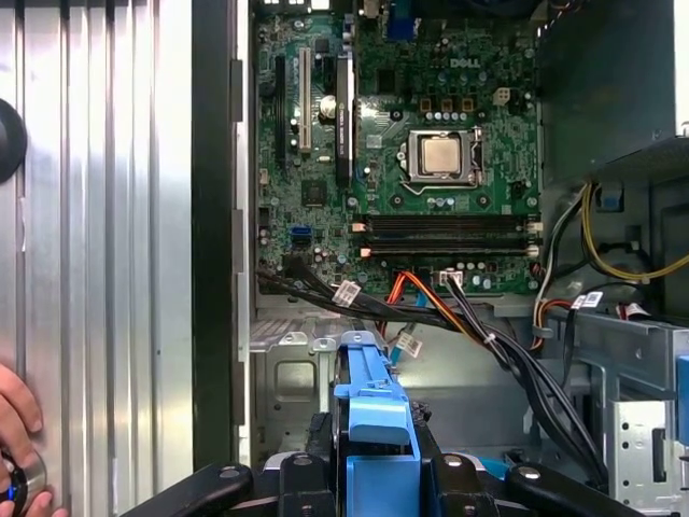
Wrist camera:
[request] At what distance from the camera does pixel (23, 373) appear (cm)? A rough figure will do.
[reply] 37 centimetres
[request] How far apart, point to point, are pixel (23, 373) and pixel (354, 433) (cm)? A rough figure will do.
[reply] 39 centimetres
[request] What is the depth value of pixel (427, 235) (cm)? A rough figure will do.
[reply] 36 centimetres
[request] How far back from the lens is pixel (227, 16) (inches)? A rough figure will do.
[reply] 8 inches
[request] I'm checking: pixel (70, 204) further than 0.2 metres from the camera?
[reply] yes
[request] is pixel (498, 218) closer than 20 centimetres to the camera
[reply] no
